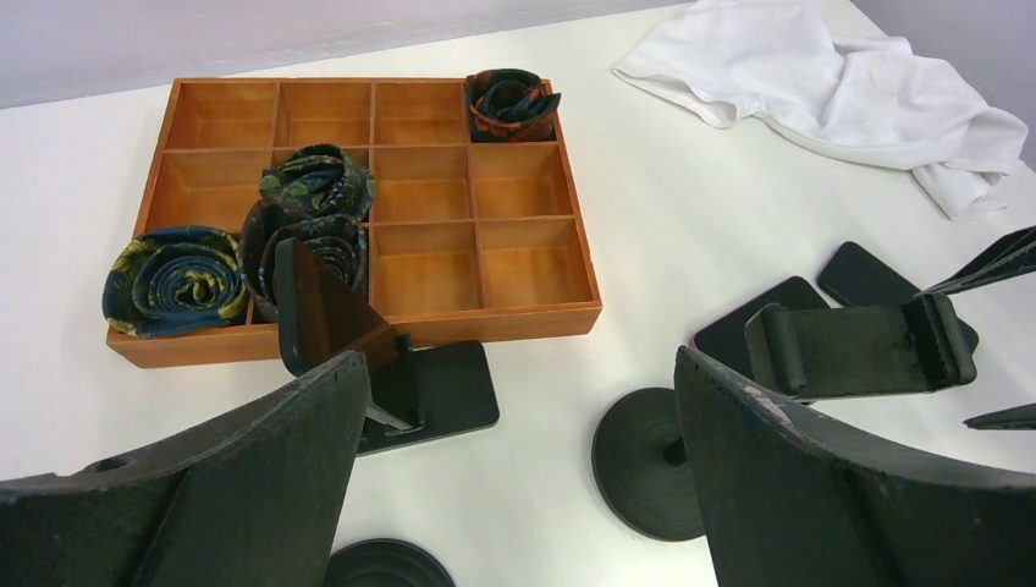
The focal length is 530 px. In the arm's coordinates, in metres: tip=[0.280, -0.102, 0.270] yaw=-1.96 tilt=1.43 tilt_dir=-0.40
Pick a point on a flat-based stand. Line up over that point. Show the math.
Flat-based stand: at (642, 467)
Where the gripper would land: (485, 511)
Error right in the image ≈ 0.111 m
Error up in the image ≈ 0.029 m
Image right, in the arm's axes = (cos(yaw), sin(yaw)) = (cos(-1.96), sin(-1.96)) = (-0.379, -0.925)
Image up, in the arm's axes = (-sin(yaw), cos(yaw)) = (0.925, -0.379)
Move = error right × image right + error up × image up = 0.111 × (-0.379, -0.925) + 0.029 × (0.925, -0.379) = (-0.015, -0.114) m
Target = tip + move = (0.280, -0.102) + (-0.015, -0.114) = (0.265, -0.216) m
Length of the move = √((-0.015)² + (-0.114)²) = 0.115 m
Already lined up (within 0.02 m)? 0.115 ≥ 0.02, so no
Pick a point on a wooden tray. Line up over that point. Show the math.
Wooden tray: at (484, 278)
Where the gripper would land: (485, 511)
Error right in the image ≈ -0.008 m
Error up in the image ≈ 0.164 m
Image right, in the arm's axes = (cos(yaw), sin(yaw)) = (cos(-1.96), sin(-1.96)) = (-0.379, -0.925)
Image up, in the arm's axes = (-sin(yaw), cos(yaw)) = (0.925, -0.379)
Move = error right × image right + error up × image up = -0.008 × (-0.379, -0.925) + 0.164 × (0.925, -0.379) = (0.155, -0.055) m
Target = tip + move = (0.280, -0.102) + (0.155, -0.055) = (0.435, -0.157) m
Length of the move = √(0.155² + (-0.055)²) = 0.164 m
Already lined up (within 0.02 m)? 0.164 ≥ 0.02, so no
